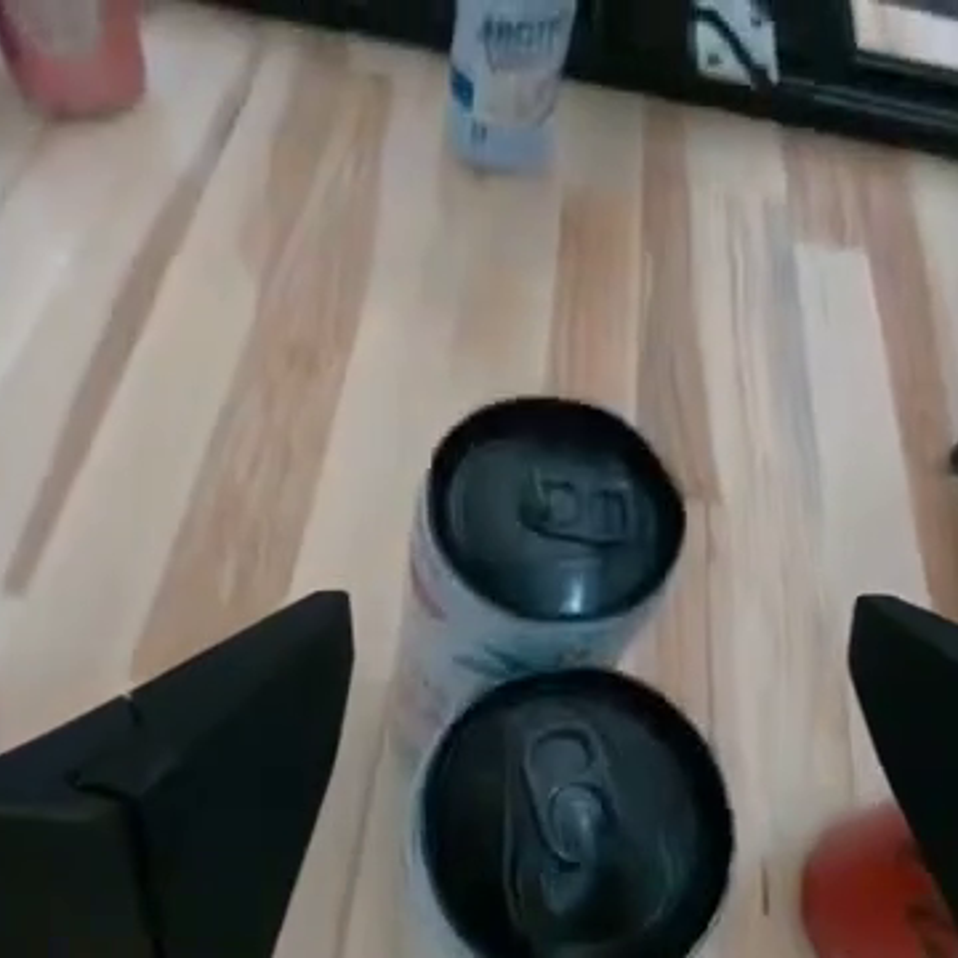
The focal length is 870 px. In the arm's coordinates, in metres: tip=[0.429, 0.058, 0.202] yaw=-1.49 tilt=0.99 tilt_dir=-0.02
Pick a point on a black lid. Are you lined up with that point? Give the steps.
Black lid: at (578, 828)
Going straight down, the gripper lands at: (546, 749)
Gap right in the image ≈ 0.005 m
Gap up in the image ≈ -0.013 m
Image right, in the arm's axes = (cos(yaw), sin(yaw)) = (cos(-1.49), sin(-1.49)) = (0.081, -0.997)
Image up, in the arm's axes = (-sin(yaw), cos(yaw)) = (0.997, 0.081)
Move = gap right · image right + gap up · image up = 0.005 · (0.081, -0.997) + (-0.013) · (0.997, 0.081) = (-0.013, -0.006) m
Goal = tip + move = (0.429, 0.058) + (-0.013, -0.006) = (0.416, 0.052) m
Length of the move = √((-0.013)² + (-0.006)²) = 0.014 m
Lined up (within 0.02 m)? 0.014 < 0.02, so yes
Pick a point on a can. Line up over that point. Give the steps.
Can: at (549, 509)
Going straight down, the gripper lands at: (546, 749)
Gap right in the image ≈ 0.001 m
Gap up in the image ≈ 0.050 m
Image right, in the arm's axes = (cos(yaw), sin(yaw)) = (cos(-1.49), sin(-1.49)) = (0.081, -0.997)
Image up, in the arm's axes = (-sin(yaw), cos(yaw)) = (0.997, 0.081)
Move = gap right · image right + gap up · image up = 0.001 · (0.081, -0.997) + 0.050 · (0.997, 0.081) = (0.050, 0.003) m
Goal = tip + move = (0.429, 0.058) + (0.050, 0.003) = (0.479, 0.061) m
Length of the move = √(0.050² + 0.003²) = 0.050 m
Lined up already (within 0.02 m)? 0.050 ≥ 0.02, so no
